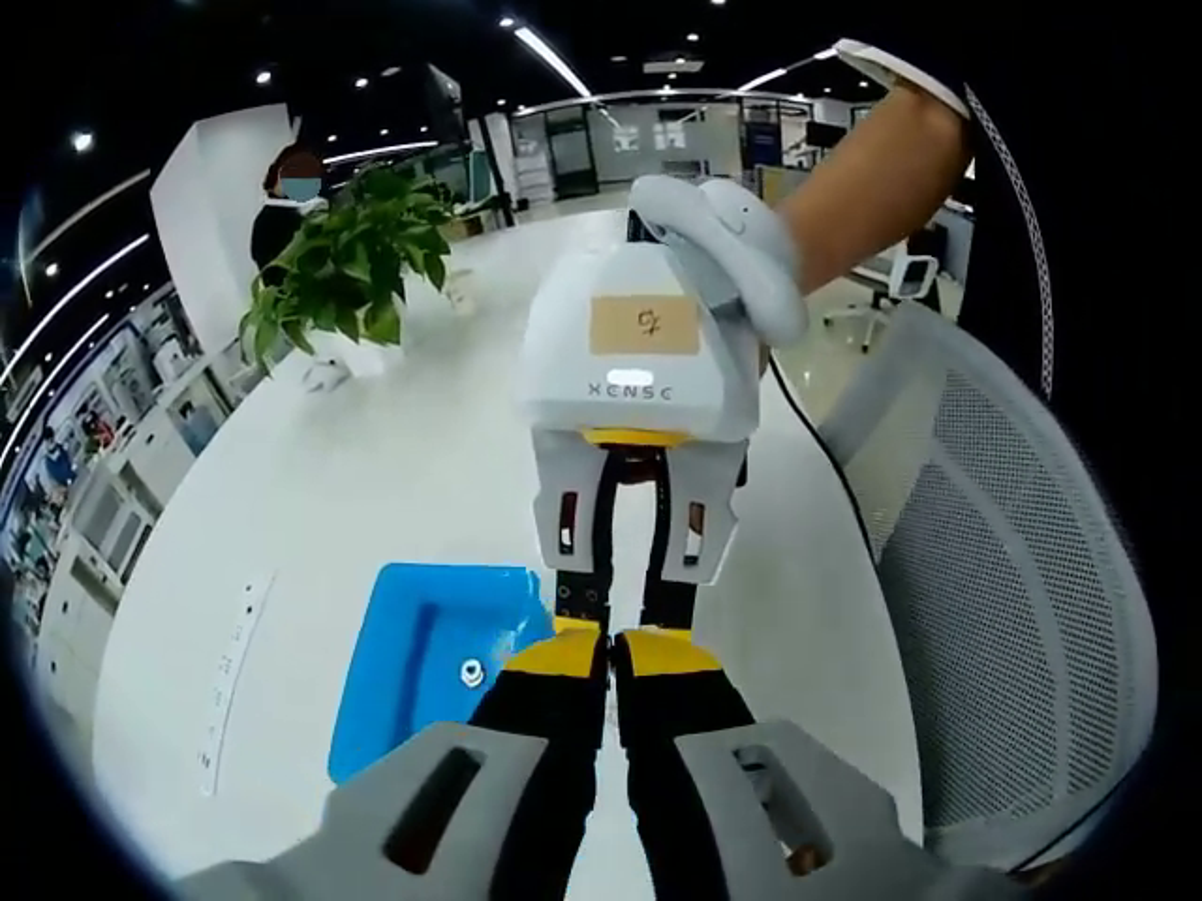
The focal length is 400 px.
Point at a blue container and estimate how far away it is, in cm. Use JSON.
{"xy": [436, 620], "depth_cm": 26.2}
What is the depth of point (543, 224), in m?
1.399
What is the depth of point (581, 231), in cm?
114.0
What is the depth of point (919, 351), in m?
0.246
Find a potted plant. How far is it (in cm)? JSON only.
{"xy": [335, 282], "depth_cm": 41.4}
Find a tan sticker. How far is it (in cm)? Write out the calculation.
Pixel: (631, 323)
Edges: (590, 324), (699, 324)
Apparent span = 699 − 590 = 109 px
Real span ≈ 2.7 cm
Distance from the camera = focal length × real span ÷ apparent span = 400 × 2.7 ÷ 109 = 9.9 cm
